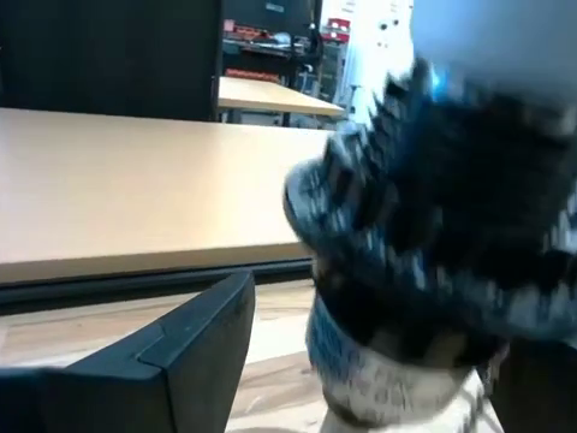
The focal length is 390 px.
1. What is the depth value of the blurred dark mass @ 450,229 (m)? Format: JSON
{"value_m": 0.061}
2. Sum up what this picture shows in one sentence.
A blurry, dark, ridged object with a pale lower part looms close to the camera on the right, with a dark gripper part at lower left and light wood-coloured tabletops in a workspace behind.
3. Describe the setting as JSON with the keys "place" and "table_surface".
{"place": "indoor workspace", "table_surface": "light wood-coloured"}
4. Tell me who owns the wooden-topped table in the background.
The photo can't show who owns the table.
